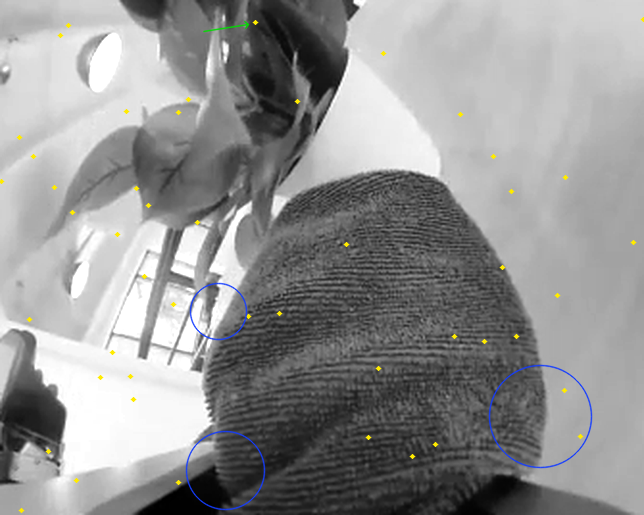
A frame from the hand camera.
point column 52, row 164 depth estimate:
3.47 meters.
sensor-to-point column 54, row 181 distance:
3.64 meters.
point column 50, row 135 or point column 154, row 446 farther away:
Point column 50, row 135.
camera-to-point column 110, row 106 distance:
4.74 meters.
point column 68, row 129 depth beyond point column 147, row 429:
2.24 meters.
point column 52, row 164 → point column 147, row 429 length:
4.57 meters.
